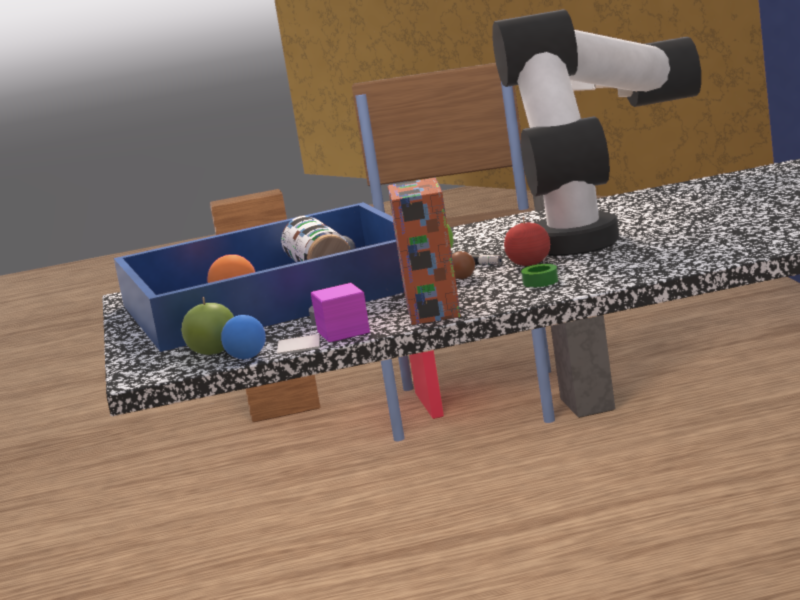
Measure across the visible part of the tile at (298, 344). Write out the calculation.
Physical size ≈ 5.4 cm
Endpoints: (278, 347), (319, 341)
Size in the image = √((319 − 278)² + (347 − 341)²) = 41 px
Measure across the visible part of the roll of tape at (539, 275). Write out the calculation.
Physical size ≈ 4.9 cm
Endpoints: (522, 278), (557, 273)
Size in the image = √((557 − 522)² + (278 − 273)²) = 35 px
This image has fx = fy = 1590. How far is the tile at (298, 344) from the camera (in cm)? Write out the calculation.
Depth = focal length × physical size ÷ size in the image = 1590 × 5.4 ÷ 41 = 209.4 cm
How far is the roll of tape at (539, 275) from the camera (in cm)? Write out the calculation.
Depth = focal length × physical size ÷ size in the image = 1590 × 4.9 ÷ 35 = 222.6 cm
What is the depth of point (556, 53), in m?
2.35
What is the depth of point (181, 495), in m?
3.87
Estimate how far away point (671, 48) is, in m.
2.60
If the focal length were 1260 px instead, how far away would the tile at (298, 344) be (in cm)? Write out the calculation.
Depth = focal length × physical size ÷ size in the image = 1260 × 5.4 ÷ 41 = 166.0 cm
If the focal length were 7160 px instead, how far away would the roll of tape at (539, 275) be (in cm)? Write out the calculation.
Depth = focal length × physical size ÷ size in the image = 7160 × 4.9 ÷ 35 = 1002.4 cm
